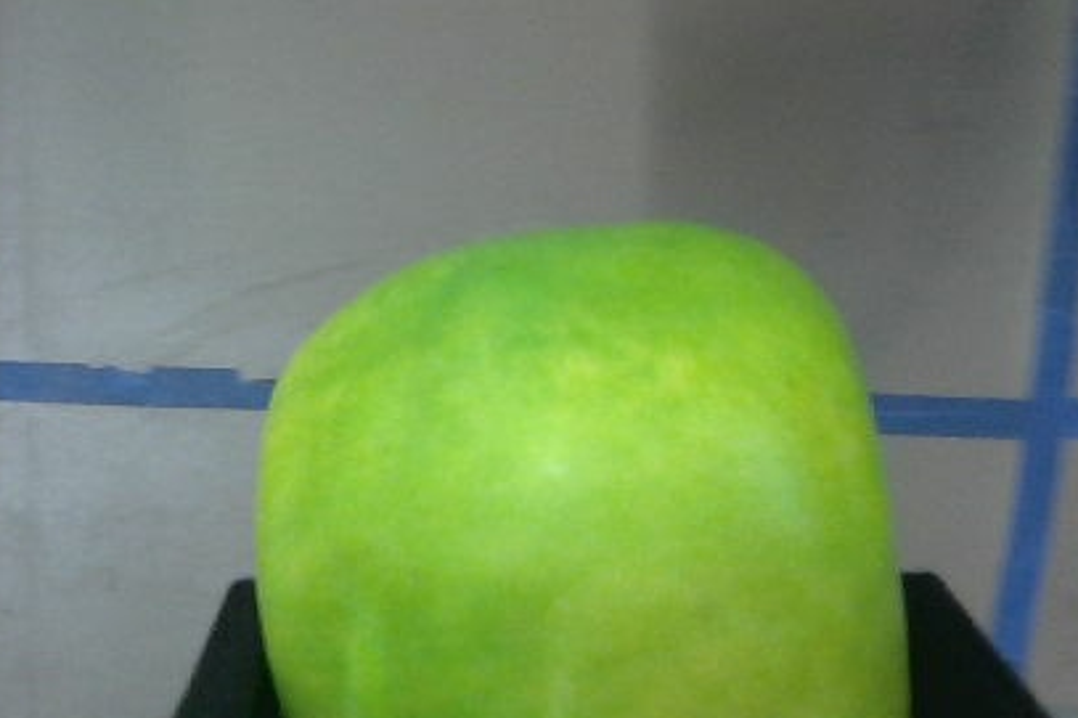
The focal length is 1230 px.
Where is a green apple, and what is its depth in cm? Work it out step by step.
Location: (576, 557)
Opposite edges: (258, 521), (888, 521)
Size in pixels = 888 - 258 = 630 px
Actual size ~ 7.5 cm
Distance from the camera = focal length * actual size / size in pixels = 1230 * 7.5 / 630 = 14.6 cm
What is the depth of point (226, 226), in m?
0.283
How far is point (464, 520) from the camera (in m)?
0.138
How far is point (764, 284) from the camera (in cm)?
16.4
